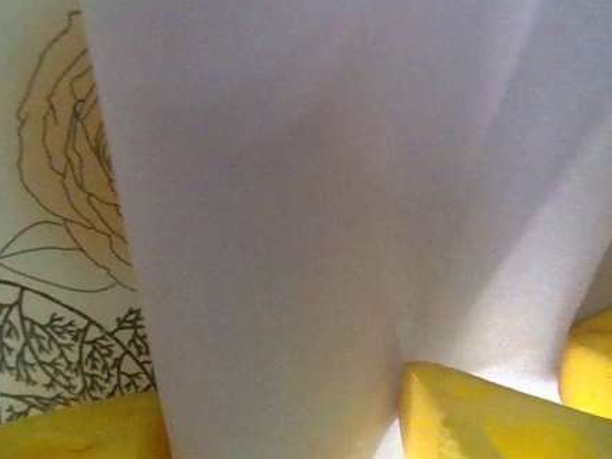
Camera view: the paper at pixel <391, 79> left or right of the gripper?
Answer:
Right
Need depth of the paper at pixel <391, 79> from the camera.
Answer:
7.3 centimeters
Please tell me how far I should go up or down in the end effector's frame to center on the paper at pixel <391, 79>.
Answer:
Up: 5.4 centimeters
